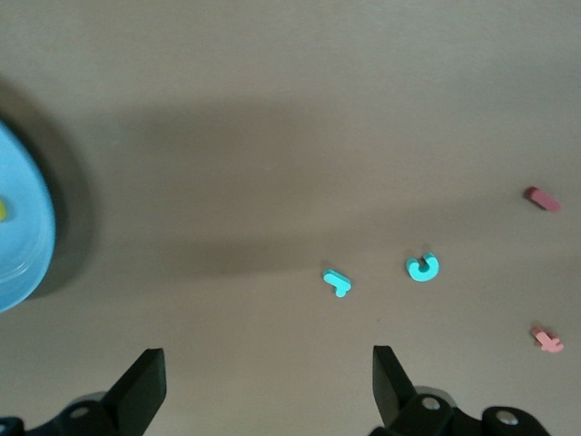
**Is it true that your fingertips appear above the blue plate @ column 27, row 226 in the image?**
No.

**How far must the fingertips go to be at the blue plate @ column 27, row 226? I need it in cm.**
Looks like 23 cm.

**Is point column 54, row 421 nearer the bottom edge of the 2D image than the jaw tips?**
Yes.

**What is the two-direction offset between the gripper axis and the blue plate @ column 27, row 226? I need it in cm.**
It's 20 cm left and 5 cm up in the gripper's frame.

